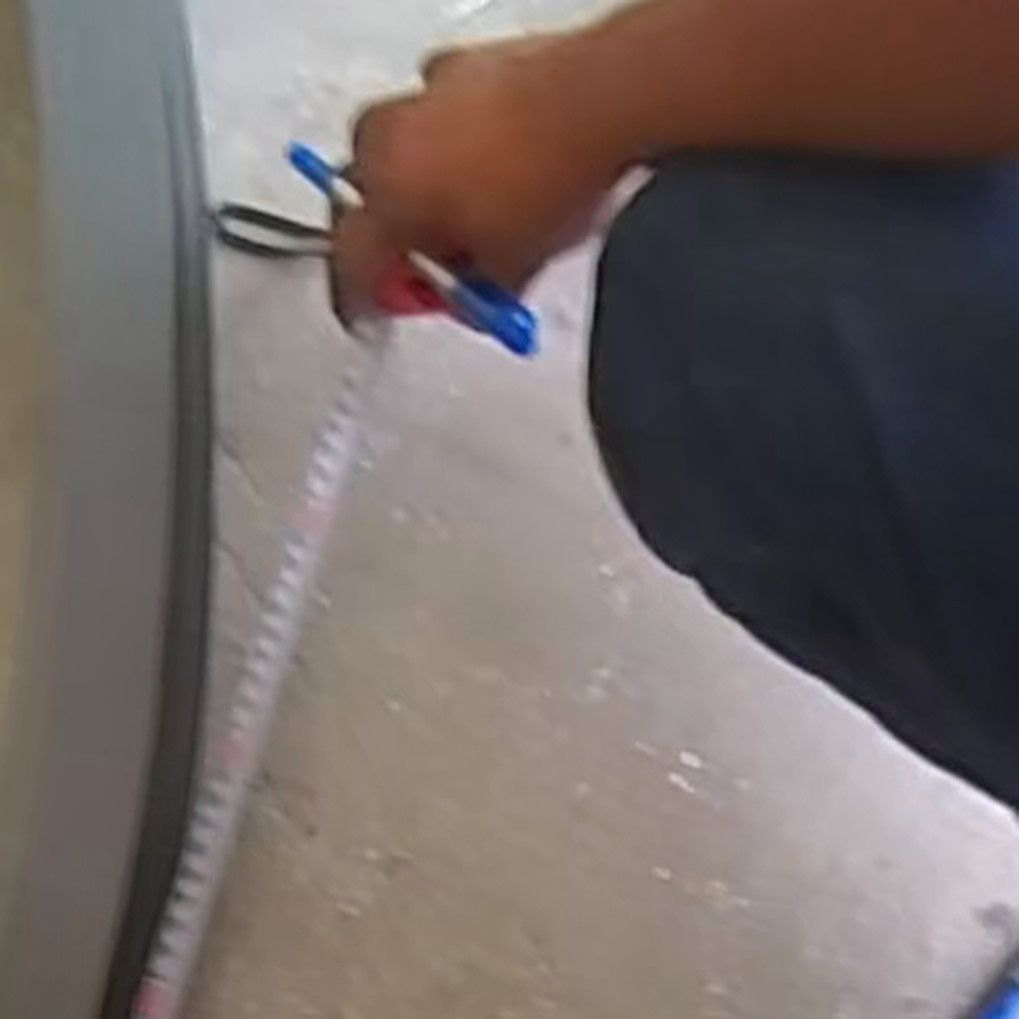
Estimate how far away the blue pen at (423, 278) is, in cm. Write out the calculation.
Edge pixels: (287, 161), (539, 347)
Physical size parallel to the image plane ≈ 12.2 cm
Apparent size = √((539 − 287)² + (347 − 161)²) = 313 px
Focal length ≈ 1700 px
Depth = focal length × physical size / apparent size = 1700 × 12.2 / 313 = 66.3 cm
